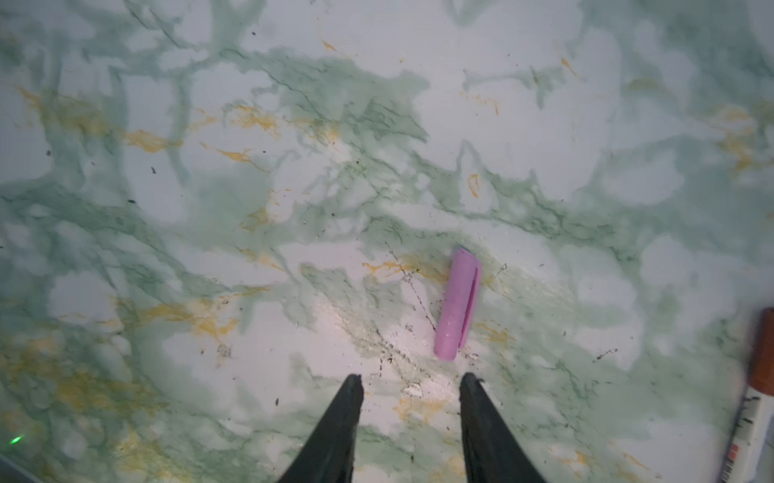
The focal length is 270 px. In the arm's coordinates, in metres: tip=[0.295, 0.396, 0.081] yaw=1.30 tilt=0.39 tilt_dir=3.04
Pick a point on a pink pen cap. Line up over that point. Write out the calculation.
Pink pen cap: pixel (460, 296)
Going straight down, the gripper lands at: (413, 317)
Offset right in the image ≈ 0.026 m
Offset up in the image ≈ 0.015 m
Image right, in the arm's axes = (cos(yaw), sin(yaw)) = (cos(1.30), sin(1.30)) = (0.267, 0.964)
Image up, in the arm's axes = (-sin(yaw), cos(yaw)) = (-0.964, 0.267)
Move = offset right × image right + offset up × image up = 0.026 × (0.267, 0.964) + 0.015 × (-0.964, 0.267) = (-0.008, 0.029) m
Goal = tip + move = (0.295, 0.396) + (-0.008, 0.029) = (0.287, 0.425) m
Length of the move = √((-0.008)² + 0.029²) = 0.030 m
Already lined up (within 0.02 m)? 0.030 ≥ 0.02, so no
